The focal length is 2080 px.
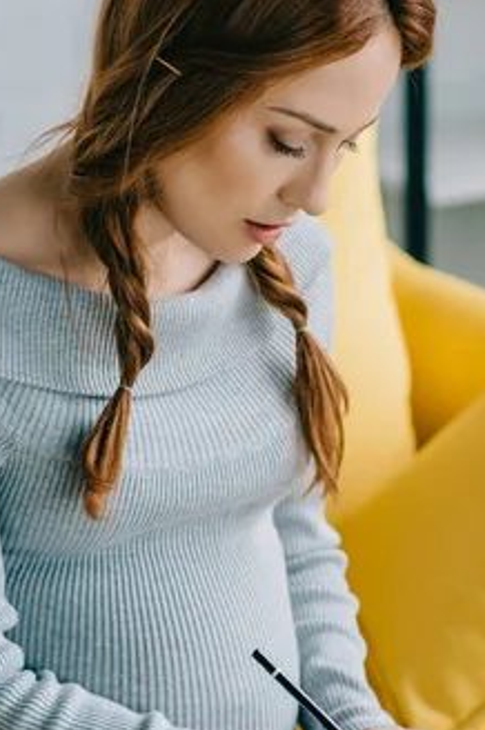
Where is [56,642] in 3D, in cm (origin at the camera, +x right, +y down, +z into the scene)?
(-12, 19, 140)

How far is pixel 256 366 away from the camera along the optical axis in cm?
152

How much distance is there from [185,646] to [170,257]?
272 mm

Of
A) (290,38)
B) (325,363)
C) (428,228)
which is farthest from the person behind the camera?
(428,228)

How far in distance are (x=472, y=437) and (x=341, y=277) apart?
23cm

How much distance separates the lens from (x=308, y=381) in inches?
59.9

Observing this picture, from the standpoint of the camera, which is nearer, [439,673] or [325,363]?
[325,363]

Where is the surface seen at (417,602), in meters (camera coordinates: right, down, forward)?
(0.16, 0.21, 1.87)

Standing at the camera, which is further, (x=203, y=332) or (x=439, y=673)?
(x=439, y=673)

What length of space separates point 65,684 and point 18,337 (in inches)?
9.1

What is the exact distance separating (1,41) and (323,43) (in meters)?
1.75

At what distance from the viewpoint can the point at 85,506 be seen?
138cm

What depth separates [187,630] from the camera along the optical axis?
1.44 m

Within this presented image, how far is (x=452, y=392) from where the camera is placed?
7.11ft

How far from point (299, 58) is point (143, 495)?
0.32 metres

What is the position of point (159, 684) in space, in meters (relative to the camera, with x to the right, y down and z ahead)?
(-0.06, 0.22, 1.43)

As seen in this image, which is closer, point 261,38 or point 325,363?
point 261,38

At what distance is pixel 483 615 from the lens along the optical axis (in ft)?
6.04

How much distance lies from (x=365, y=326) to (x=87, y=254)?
0.71 meters

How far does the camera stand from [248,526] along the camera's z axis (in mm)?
1516

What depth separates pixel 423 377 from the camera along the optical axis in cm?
220

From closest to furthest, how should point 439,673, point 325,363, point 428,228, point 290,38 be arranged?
point 290,38 < point 325,363 < point 439,673 < point 428,228

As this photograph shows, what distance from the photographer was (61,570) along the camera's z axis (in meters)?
1.41
